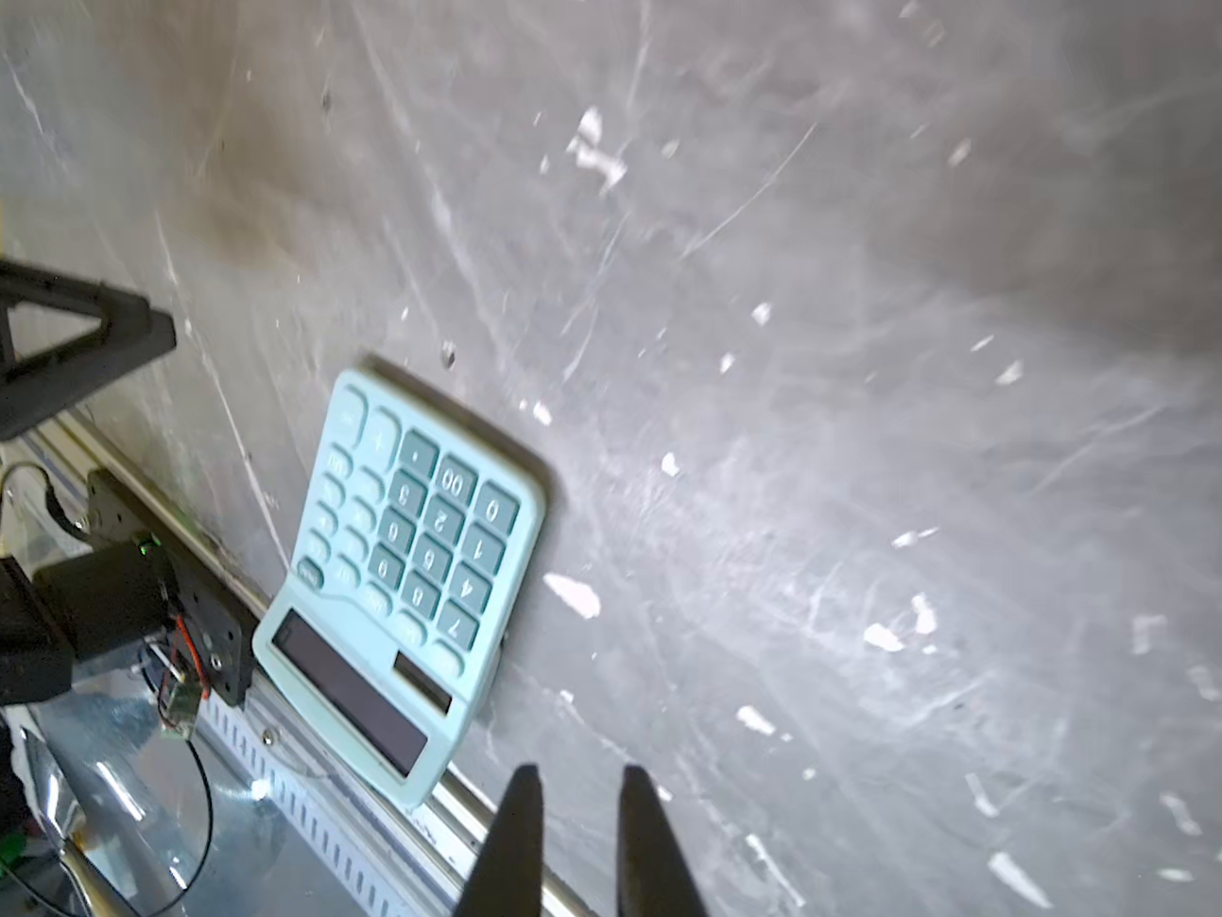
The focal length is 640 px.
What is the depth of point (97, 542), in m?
0.484
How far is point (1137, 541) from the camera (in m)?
0.155
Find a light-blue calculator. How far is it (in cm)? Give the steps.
Position in the image: (380, 631)
Endpoints: (341, 755), (450, 420)
Apparent span = √((450 − 341)² + (755 − 420)²) = 352 px
Real span ≈ 15.3 cm
Distance = focal length × real span / apparent span = 640 × 15.3 / 352 = 27.8 cm
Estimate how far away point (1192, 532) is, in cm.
15.0
